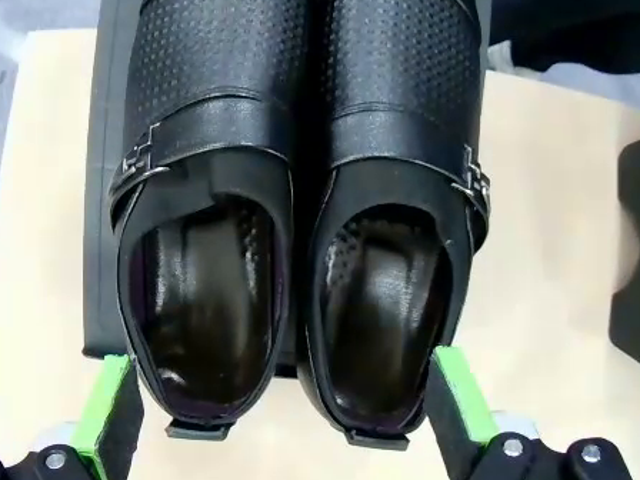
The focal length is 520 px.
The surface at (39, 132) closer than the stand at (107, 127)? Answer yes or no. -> No
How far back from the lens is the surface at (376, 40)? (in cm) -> 20.0 centimeters
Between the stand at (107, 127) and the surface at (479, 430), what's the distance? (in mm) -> 236 millimeters
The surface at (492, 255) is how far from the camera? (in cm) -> 37.7 centimeters
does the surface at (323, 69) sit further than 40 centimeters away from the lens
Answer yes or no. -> No
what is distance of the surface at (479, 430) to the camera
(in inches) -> 4.2 inches
